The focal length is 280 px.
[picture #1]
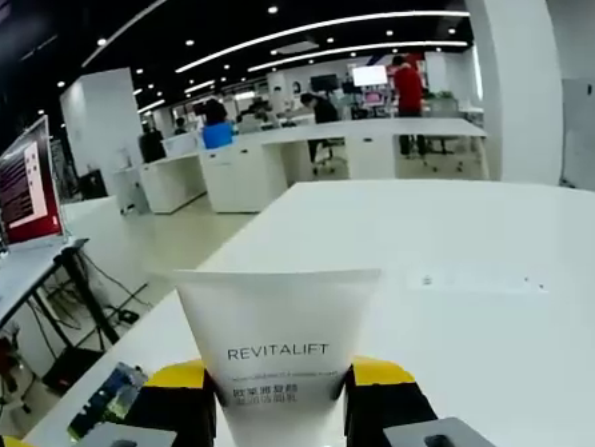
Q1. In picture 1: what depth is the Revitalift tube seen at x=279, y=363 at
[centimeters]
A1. about 8 centimetres

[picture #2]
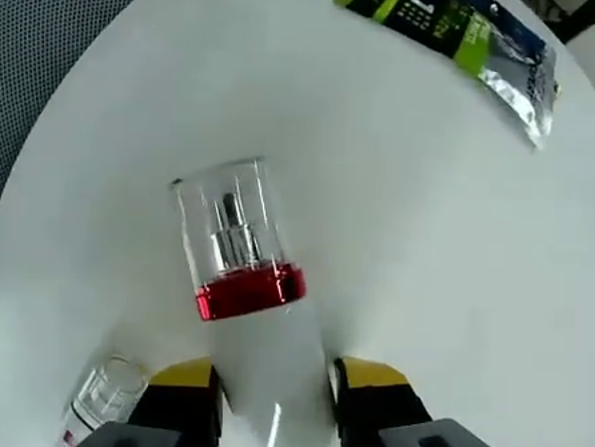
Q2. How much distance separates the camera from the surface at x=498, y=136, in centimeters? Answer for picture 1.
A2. about 203 centimetres

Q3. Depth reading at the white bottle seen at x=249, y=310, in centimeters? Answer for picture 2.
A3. about 9 centimetres

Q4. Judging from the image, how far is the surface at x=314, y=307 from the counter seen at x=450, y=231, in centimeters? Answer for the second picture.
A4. about 8 centimetres

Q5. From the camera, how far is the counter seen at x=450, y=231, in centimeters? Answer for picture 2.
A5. about 13 centimetres

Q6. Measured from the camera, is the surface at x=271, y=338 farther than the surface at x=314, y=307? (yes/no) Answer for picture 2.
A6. no

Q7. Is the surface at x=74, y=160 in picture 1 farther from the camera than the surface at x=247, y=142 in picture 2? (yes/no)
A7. yes

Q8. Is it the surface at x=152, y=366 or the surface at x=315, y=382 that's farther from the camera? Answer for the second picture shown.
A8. the surface at x=152, y=366

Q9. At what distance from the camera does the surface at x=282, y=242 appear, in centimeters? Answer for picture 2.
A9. about 12 centimetres

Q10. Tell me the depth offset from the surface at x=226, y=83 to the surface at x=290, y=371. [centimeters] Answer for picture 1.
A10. about -540 centimetres

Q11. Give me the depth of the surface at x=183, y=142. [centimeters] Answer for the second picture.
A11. about 13 centimetres

